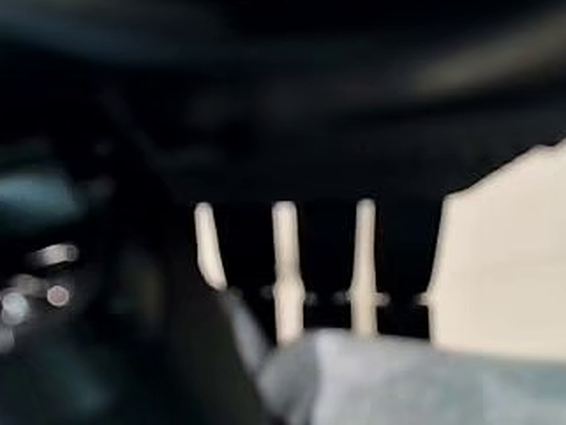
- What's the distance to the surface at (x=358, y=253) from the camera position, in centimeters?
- It's about 11.3 centimeters away.
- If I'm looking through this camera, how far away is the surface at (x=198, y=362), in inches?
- About 3.0 inches from the camera.
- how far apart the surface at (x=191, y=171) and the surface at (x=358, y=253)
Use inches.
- roughly 2.0 inches
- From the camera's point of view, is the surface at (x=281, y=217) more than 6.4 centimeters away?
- yes
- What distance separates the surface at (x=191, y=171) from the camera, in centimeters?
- 7.2 centimeters or so.
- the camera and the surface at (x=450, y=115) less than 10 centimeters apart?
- yes
